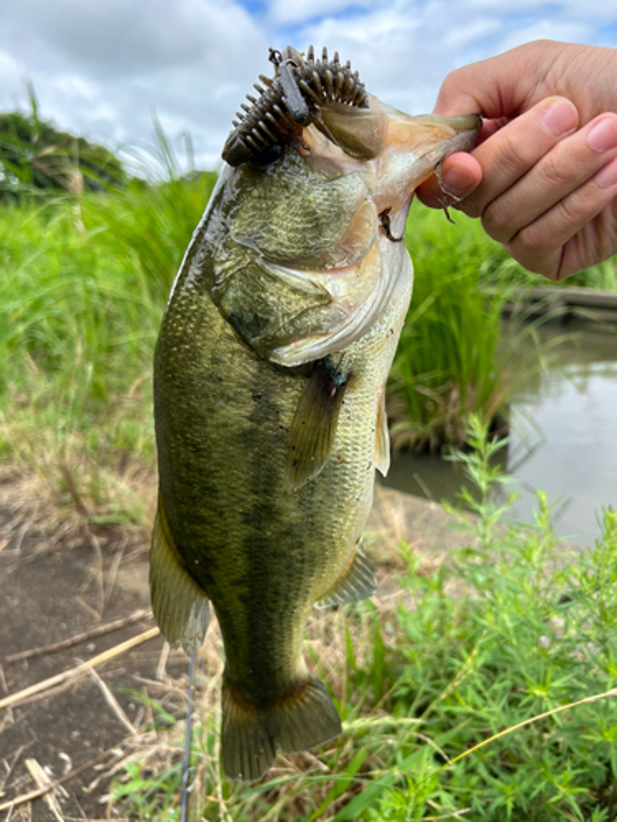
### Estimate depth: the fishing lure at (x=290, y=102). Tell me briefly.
Close to 11 inches.

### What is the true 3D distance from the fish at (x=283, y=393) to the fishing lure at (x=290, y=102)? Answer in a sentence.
The distance is about 5 inches.

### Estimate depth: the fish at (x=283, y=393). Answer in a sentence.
I'd say 13 inches.

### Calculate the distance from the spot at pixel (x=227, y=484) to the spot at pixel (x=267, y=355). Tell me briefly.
About 2 inches apart.

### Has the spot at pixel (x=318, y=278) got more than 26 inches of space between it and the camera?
No.

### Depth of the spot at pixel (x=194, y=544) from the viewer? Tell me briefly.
About 14 inches from the camera.

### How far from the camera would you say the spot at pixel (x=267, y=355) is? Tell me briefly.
Roughly 13 inches from the viewpoint.

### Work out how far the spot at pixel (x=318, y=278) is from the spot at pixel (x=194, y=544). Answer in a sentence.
It's about 5 inches.

